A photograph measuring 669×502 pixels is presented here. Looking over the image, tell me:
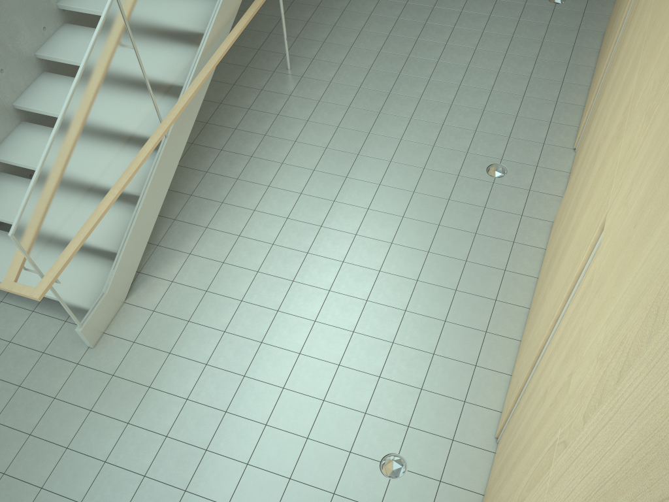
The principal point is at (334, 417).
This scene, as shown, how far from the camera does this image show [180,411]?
13.4 feet

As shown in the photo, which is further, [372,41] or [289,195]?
[372,41]

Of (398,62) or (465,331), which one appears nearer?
(465,331)

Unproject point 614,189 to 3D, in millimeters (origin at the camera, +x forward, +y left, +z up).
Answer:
(2034, -1026, 833)

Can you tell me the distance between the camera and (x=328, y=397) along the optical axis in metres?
4.08

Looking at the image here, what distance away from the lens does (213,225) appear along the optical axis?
493 centimetres

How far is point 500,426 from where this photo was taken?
3.73 m

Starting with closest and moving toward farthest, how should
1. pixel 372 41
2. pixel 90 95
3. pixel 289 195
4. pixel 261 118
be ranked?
pixel 90 95 → pixel 289 195 → pixel 261 118 → pixel 372 41

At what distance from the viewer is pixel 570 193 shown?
396 centimetres

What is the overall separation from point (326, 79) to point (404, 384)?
12.3ft

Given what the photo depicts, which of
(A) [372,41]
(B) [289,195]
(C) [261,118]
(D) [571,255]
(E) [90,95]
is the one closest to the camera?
(D) [571,255]

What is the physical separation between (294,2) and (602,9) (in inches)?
136

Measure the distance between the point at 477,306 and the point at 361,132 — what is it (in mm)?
2312

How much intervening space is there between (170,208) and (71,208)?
140 centimetres

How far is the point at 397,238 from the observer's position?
4753mm

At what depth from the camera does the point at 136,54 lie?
3928mm

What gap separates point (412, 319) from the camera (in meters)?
4.36

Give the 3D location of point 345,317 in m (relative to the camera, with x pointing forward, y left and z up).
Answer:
(4.40, -0.09, 0.79)

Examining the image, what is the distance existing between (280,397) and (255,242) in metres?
1.56

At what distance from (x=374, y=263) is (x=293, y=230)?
81cm

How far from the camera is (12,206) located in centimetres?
470

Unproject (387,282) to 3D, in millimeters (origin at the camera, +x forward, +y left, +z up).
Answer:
(4542, -436, 1106)

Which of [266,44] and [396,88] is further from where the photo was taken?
[266,44]
